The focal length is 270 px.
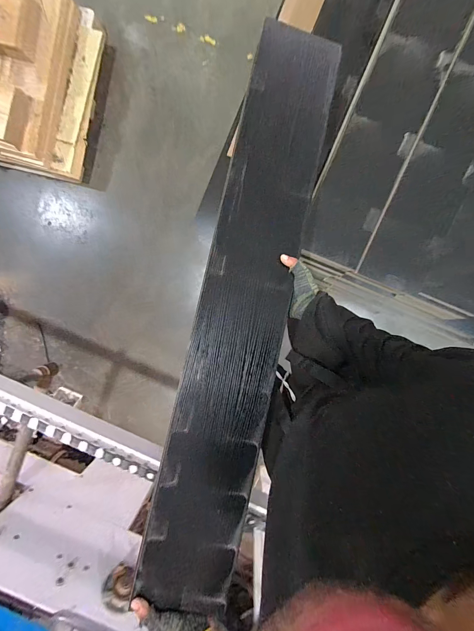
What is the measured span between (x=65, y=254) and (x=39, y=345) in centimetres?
56.2

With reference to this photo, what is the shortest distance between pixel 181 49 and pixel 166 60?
99 millimetres

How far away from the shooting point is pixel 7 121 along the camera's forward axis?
1.177 m

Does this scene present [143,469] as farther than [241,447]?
Yes

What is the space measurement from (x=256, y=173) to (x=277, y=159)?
63 mm

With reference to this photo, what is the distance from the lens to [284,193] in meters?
0.621

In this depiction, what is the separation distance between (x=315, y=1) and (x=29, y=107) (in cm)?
123.7

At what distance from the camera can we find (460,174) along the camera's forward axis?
0.773 metres

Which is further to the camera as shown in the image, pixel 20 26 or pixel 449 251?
pixel 20 26

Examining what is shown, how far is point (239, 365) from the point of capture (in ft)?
1.900

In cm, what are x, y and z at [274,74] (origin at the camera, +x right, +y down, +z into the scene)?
(8.5, -55.2, 62.1)

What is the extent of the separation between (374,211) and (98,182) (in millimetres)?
1408

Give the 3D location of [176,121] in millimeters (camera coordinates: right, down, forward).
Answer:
(-319, -1018, 1422)

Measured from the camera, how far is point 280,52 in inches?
24.57

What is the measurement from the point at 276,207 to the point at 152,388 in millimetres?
1321

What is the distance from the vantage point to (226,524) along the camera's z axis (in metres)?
0.572

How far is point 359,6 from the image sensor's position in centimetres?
87.8

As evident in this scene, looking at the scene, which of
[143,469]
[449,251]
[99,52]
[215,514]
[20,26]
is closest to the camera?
[215,514]

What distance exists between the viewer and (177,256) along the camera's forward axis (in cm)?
151.7

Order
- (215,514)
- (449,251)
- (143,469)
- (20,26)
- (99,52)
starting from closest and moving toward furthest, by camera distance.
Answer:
(215,514)
(143,469)
(449,251)
(20,26)
(99,52)

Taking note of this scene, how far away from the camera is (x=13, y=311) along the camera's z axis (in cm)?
156.0

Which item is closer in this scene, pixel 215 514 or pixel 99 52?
pixel 215 514

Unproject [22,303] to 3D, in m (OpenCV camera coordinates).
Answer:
(-1.240, -0.068, 1.566)
